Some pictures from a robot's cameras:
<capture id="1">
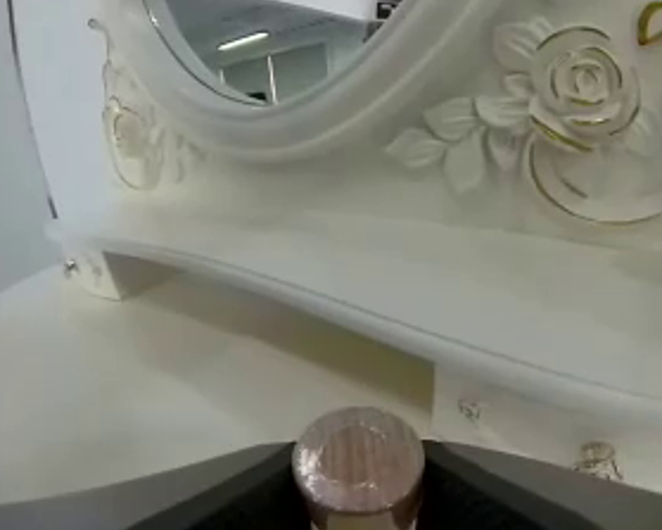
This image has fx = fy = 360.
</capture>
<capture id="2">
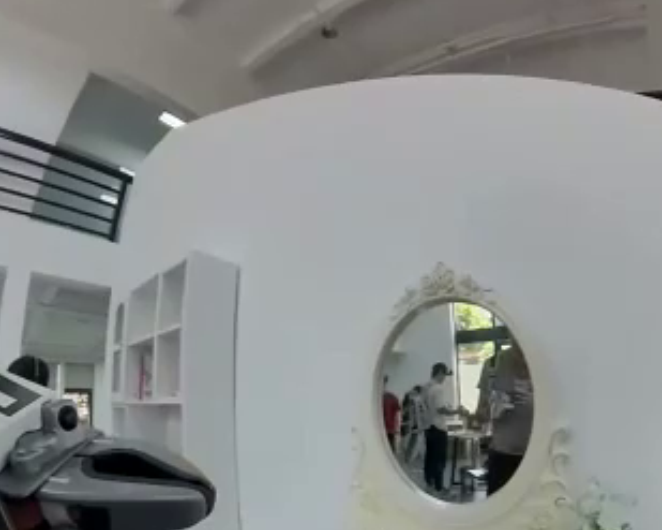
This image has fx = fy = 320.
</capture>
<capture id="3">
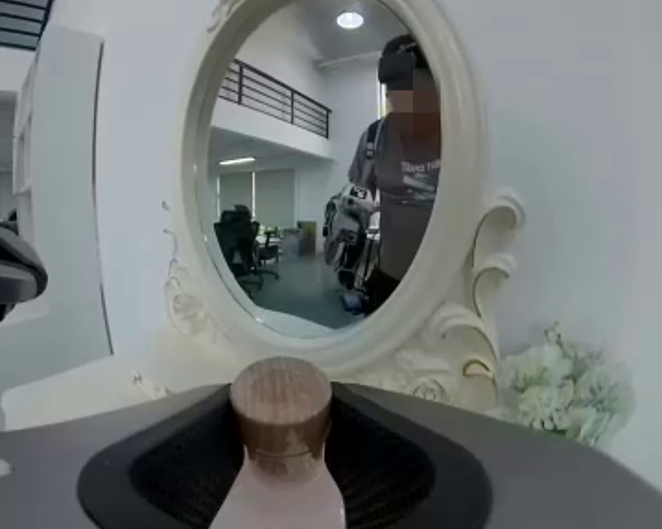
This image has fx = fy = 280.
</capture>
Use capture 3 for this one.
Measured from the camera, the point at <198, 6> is 0.40 meters away.
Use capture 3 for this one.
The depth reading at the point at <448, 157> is 0.28 meters.
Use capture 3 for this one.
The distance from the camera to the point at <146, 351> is 0.53 meters.
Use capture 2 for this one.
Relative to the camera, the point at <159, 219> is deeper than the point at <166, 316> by 1.00 meters.
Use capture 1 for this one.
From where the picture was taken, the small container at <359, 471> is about 0.08 meters away.
